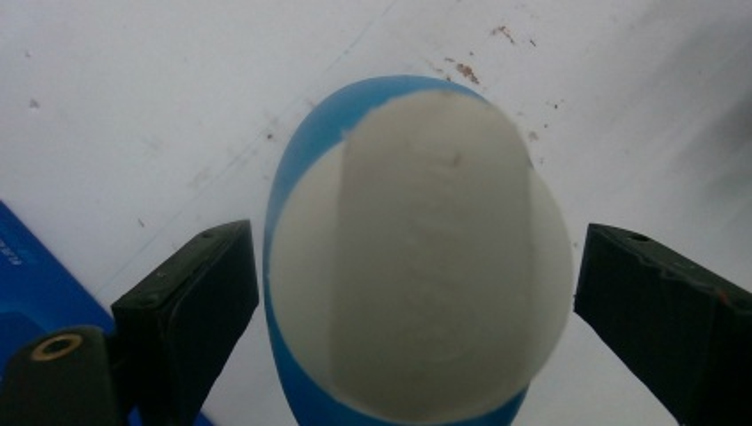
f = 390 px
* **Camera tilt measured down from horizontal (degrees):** 87°
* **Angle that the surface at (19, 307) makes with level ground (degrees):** 88°
